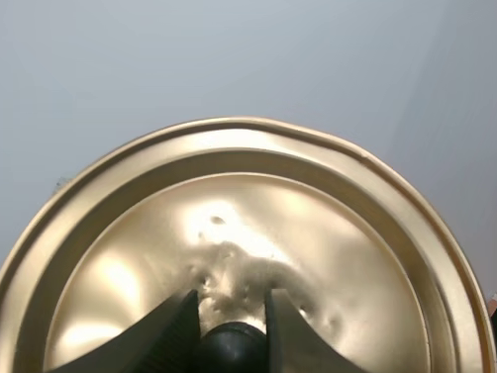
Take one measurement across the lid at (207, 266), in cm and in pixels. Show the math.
True size ≈ 15.8 cm
Opposite edges: (14, 247), (480, 295)
Size in pixels = √((480 − 14)² + (295 − 247)²) = 468 px
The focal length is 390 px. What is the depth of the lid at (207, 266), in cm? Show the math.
Depth = focal length × true size ÷ size in pixels = 390 × 15.8 ÷ 468 = 13.2 cm
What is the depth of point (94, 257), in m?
0.138
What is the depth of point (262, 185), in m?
0.144
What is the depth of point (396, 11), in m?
0.474
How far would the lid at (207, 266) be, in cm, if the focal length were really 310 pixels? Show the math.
Depth = focal length × true size ÷ size in pixels = 310 × 15.8 ÷ 468 = 10.5 cm
